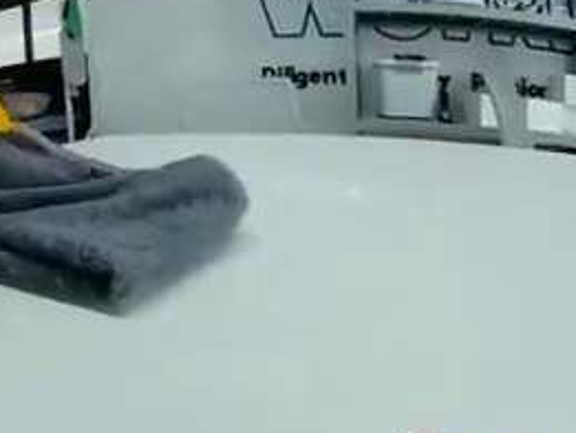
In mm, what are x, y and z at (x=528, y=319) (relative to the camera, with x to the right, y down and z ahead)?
(156, 62, 262)

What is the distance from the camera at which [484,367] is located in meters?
0.218

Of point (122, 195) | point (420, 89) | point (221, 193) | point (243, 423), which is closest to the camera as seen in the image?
point (243, 423)

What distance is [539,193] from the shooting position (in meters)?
0.576

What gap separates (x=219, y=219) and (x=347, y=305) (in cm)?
14.5

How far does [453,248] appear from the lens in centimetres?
38.3

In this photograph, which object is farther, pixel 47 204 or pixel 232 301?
pixel 47 204

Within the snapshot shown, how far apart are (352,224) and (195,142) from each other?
25.36 inches

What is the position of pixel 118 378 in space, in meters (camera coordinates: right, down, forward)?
(-0.078, 0.079, 0.203)

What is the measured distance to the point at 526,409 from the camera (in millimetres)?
183

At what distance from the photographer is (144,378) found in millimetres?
205

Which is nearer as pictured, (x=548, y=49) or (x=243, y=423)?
(x=243, y=423)

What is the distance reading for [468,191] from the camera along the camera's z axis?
58.3 cm

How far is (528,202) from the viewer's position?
1.744 ft

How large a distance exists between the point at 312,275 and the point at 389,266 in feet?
0.203

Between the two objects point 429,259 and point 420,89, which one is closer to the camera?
point 429,259

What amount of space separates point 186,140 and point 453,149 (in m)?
0.593

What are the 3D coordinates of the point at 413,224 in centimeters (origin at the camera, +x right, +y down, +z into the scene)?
(12.4, 0.7, 44.5)

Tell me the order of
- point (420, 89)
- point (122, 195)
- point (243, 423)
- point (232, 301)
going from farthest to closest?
point (420, 89) → point (122, 195) → point (232, 301) → point (243, 423)

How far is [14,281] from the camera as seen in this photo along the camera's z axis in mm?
297

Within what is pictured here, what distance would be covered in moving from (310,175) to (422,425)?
504 mm

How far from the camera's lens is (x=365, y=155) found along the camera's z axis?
837 mm
